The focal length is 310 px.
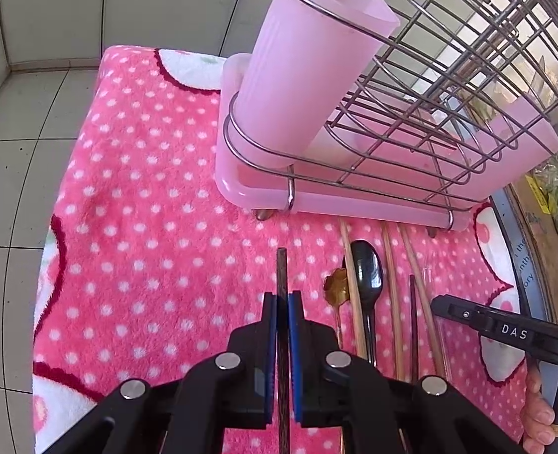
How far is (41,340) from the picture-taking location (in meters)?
0.135

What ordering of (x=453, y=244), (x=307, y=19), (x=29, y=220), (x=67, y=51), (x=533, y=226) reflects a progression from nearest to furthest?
(x=307, y=19) < (x=453, y=244) < (x=533, y=226) < (x=29, y=220) < (x=67, y=51)

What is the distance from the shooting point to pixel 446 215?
271 mm

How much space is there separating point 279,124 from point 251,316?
0.408 feet

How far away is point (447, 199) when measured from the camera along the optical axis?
273mm

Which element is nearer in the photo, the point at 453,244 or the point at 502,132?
the point at 502,132

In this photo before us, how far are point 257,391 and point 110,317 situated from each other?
0.444ft

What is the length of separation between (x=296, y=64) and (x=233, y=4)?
0.827 metres

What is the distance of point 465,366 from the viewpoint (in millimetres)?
247

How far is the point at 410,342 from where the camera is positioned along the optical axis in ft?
0.773

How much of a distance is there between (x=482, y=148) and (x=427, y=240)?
11.5 centimetres

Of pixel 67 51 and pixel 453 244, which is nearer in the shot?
pixel 453 244

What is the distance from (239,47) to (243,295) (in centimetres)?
92.2

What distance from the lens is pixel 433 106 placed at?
14.6cm

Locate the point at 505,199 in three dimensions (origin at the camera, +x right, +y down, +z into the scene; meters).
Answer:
(0.385, -0.046, 0.415)

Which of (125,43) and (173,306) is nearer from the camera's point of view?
(173,306)

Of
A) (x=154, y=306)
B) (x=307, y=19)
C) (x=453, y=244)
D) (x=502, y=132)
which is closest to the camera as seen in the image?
(x=307, y=19)

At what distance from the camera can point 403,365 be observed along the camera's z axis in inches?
8.77

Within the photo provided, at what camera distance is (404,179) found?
0.853 feet

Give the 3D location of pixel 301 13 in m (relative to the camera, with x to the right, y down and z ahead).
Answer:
(0.009, -0.091, 0.108)

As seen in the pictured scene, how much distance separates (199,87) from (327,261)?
0.651ft

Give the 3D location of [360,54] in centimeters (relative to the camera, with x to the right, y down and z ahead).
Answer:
(3.9, -8.2, 12.7)

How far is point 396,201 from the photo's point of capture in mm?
248
